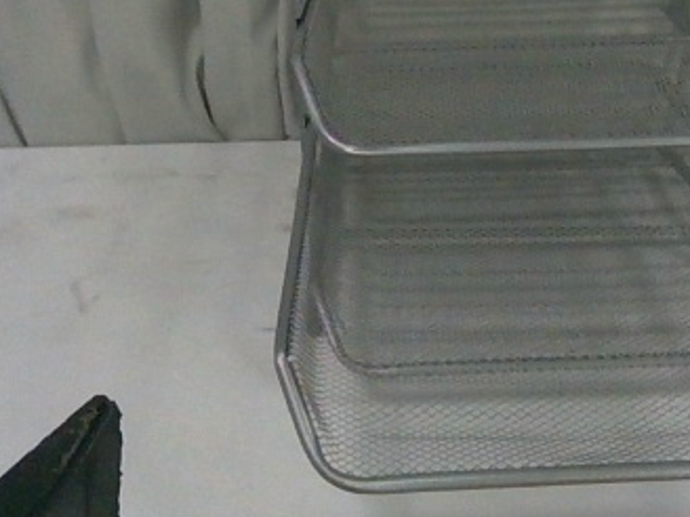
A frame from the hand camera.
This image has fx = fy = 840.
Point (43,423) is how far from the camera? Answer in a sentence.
The estimated depth of point (43,423) from the camera is 47.4 centimeters.
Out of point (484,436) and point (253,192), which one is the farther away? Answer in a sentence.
In terms of distance to the camera, between point (484,436) and point (253,192) the larger belongs to point (253,192).
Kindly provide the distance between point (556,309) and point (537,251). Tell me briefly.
Straight-line distance, point (556,309) to point (537,251): 6.2 centimeters.
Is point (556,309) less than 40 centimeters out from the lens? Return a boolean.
False
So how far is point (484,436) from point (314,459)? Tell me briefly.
The estimated distance from point (314,459) to point (484,436) is 6.3 centimeters.
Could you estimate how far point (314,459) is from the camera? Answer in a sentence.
As far as I can tell, point (314,459) is 29.7 centimeters from the camera.
